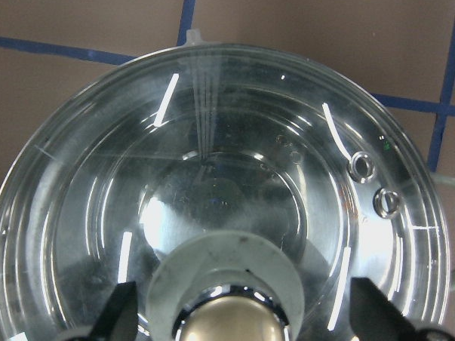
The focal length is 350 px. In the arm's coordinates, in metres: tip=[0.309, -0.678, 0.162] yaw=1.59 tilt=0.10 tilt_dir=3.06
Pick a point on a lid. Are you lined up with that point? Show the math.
Lid: pixel (197, 140)
Going straight down, the gripper lands at: (240, 286)
Gap right in the image ≈ -0.023 m
Gap up in the image ≈ 0.071 m
Image right, in the arm's axes = (cos(yaw), sin(yaw)) = (cos(1.59), sin(1.59)) = (-0.019, 1.000)
Image up, in the arm's axes = (-sin(yaw), cos(yaw)) = (-1.000, -0.019)
Move = gap right * image right + gap up * image up = -0.023 * (-0.019, 1.000) + 0.071 * (-1.000, -0.019) = (-0.071, -0.024) m
Goal = tip + move = (0.309, -0.678) + (-0.071, -0.024) = (0.238, -0.702) m
Length of the move = sqrt((-0.071)^2 + (-0.024)^2) = 0.075 m
Lined up (within 0.02 m)? 0.075 >= 0.02, so no
